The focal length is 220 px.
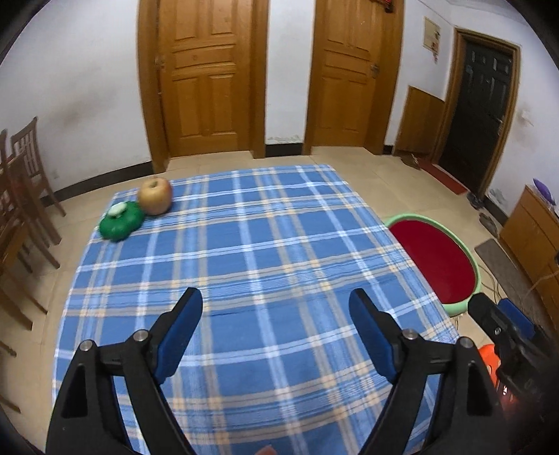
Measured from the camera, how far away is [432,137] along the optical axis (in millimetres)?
2123

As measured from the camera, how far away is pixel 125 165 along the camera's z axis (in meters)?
1.471

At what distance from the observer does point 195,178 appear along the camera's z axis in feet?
1.501

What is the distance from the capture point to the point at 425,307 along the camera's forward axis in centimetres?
23.3

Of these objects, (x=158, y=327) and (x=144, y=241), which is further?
(x=144, y=241)

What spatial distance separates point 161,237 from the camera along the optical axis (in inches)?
12.32

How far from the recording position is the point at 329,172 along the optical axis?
0.504 meters

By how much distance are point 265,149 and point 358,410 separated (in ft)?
6.202

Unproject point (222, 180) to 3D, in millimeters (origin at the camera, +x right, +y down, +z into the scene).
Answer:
(-124, -102, 452)

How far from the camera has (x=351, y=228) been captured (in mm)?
352

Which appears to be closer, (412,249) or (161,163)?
(412,249)

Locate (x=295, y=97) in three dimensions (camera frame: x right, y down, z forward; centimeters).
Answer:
(12.9, -107.0, 155.5)

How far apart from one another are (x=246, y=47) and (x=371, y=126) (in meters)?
1.551

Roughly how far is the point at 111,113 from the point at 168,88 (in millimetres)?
539

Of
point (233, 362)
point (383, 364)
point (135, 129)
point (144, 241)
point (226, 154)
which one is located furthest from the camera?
point (226, 154)

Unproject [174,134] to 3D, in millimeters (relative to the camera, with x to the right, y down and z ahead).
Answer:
(-967, -864, 1715)

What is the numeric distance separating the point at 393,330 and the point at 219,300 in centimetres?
20.9

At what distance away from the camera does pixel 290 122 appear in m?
1.707

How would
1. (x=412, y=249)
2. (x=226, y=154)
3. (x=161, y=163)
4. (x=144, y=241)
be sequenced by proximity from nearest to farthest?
(x=144, y=241)
(x=412, y=249)
(x=161, y=163)
(x=226, y=154)

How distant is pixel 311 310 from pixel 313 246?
0.105 metres

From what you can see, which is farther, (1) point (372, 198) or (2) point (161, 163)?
(2) point (161, 163)

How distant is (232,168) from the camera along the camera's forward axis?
5.536ft

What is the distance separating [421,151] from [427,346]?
9.865 ft
